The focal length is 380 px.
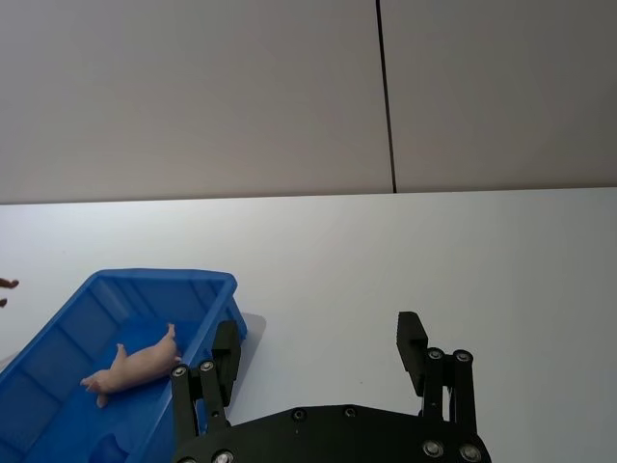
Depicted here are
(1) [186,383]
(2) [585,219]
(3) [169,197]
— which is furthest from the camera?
(3) [169,197]

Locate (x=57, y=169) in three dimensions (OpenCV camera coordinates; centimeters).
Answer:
(-47.8, -12.0, 72.4)

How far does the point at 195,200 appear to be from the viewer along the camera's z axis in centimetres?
66.0

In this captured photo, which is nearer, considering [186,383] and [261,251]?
[186,383]

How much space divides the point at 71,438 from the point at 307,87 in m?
0.46

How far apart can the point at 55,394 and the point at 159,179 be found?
1.299ft

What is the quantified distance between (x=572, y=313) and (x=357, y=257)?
0.22 meters

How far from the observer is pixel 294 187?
1.984 feet

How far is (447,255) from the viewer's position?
0.43 metres

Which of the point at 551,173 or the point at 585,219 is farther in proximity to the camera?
the point at 551,173

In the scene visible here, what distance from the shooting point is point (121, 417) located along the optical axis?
1.152ft

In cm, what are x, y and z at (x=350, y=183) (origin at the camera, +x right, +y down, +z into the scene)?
(6.7, -7.3, 57.3)

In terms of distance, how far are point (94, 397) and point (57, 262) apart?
0.31 m

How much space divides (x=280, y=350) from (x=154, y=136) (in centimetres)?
42.2

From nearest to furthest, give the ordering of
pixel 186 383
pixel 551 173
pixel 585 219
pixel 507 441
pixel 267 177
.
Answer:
pixel 186 383 < pixel 507 441 < pixel 585 219 < pixel 551 173 < pixel 267 177

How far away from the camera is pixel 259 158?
23.14 inches

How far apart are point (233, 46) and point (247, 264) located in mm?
281

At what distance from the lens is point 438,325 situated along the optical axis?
363 millimetres

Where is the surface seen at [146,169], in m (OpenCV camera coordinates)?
(-0.281, -0.110, 0.664)

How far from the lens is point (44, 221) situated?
717mm

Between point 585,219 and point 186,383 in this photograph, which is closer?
point 186,383

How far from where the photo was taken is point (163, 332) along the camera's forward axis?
423 millimetres

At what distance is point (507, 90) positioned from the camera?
0.43m
